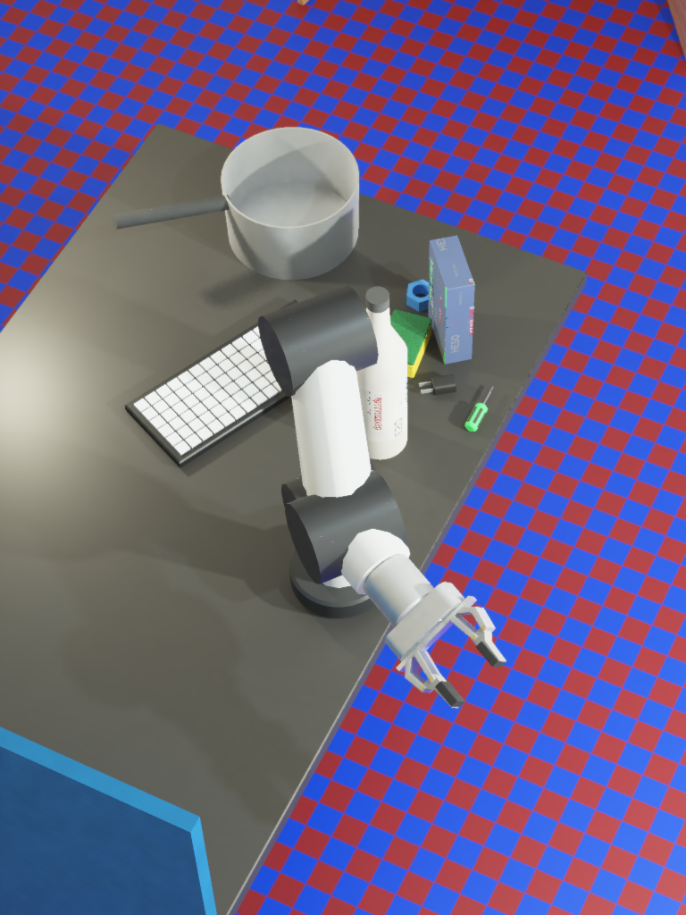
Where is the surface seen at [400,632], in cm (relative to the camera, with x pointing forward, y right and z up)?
(231.2, 6.4, -19.3)

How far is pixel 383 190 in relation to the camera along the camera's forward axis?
3.98 m

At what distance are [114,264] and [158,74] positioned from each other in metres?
1.19

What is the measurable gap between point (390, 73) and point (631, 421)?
0.96 metres

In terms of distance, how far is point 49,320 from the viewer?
119.08 inches

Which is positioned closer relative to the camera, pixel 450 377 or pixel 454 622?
pixel 454 622

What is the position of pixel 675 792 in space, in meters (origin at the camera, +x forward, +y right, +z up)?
(3.223, 0.512, -0.515)

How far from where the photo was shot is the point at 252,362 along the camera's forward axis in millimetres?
2949

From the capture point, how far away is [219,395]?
9.565ft

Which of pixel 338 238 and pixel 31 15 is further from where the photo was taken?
pixel 31 15

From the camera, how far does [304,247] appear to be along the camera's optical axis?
3.00m

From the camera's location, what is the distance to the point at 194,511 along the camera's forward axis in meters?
2.82

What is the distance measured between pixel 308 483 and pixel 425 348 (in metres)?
0.65

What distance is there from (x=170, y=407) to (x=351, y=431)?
23.74 inches

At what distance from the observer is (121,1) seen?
169.43 inches

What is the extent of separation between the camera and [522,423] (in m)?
3.64

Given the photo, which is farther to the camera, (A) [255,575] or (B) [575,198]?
(B) [575,198]
